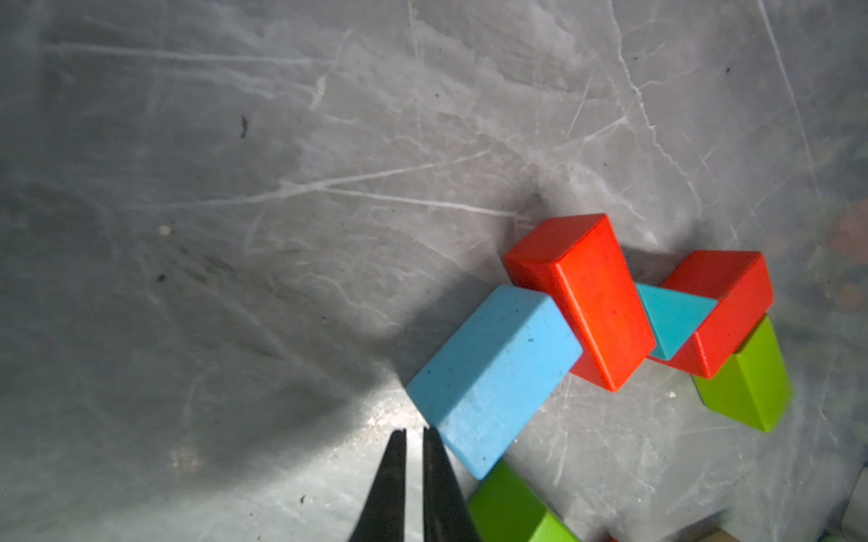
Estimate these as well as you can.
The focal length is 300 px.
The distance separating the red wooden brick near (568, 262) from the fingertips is 7cm.
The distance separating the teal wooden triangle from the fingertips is 12cm.
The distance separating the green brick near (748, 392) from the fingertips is 18cm.
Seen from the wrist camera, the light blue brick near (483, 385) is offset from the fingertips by 2cm to the right.
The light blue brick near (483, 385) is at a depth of 10cm.
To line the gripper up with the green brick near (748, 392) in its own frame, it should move 17cm to the right and 3cm down.
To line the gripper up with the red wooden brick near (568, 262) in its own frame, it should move 5cm to the right and 4cm up.
